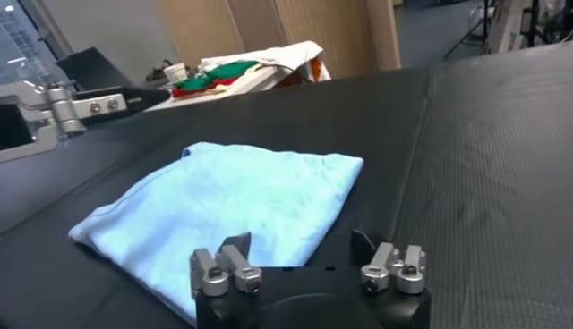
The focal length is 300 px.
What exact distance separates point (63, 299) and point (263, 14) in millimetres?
1876

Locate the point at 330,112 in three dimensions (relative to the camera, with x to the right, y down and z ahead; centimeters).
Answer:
(6.8, -9.1, 46.8)

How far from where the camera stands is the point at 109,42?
3682 millimetres

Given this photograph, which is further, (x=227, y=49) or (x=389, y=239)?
(x=227, y=49)

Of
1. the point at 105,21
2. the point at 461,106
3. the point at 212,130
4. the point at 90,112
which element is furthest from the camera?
the point at 105,21

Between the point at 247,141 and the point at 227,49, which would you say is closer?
the point at 247,141

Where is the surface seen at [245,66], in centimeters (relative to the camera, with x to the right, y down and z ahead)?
(-13.7, -33.4, 95.3)

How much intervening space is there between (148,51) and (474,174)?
4535 millimetres

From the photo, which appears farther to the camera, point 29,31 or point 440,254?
point 29,31

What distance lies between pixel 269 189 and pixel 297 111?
0.272 meters

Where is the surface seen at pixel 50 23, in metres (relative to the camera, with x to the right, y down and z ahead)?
(-2.673, -1.644, 3.288)

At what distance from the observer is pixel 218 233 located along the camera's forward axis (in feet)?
0.879

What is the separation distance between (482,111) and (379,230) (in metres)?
0.208

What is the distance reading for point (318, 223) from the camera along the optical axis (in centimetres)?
24.0

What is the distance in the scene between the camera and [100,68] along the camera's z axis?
125.5cm

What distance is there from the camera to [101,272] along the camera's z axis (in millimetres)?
303

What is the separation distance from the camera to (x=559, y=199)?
0.203 metres

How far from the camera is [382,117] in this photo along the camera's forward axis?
1.302 ft

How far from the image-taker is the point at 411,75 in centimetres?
48.8

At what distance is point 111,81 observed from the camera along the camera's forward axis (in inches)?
50.99

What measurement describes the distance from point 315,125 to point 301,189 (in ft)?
0.637

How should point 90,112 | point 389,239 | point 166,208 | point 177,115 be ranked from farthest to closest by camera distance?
point 177,115, point 166,208, point 389,239, point 90,112

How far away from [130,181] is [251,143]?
0.217 meters
